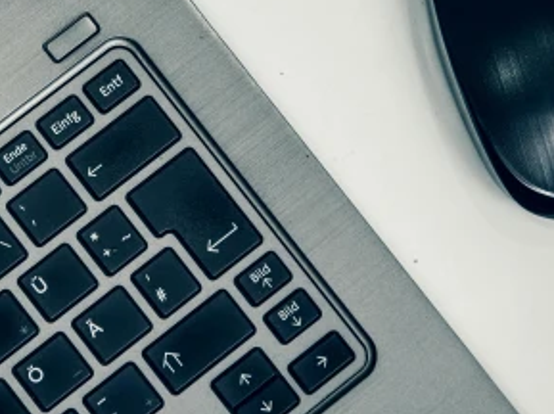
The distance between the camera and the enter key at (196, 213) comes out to 0.44 meters.
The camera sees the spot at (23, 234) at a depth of 0.44 meters.
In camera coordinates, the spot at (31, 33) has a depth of 0.46 meters.
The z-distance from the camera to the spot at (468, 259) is 0.45 meters.
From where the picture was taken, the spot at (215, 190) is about 0.44 meters away.
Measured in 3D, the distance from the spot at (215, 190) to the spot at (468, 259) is 0.07 meters.
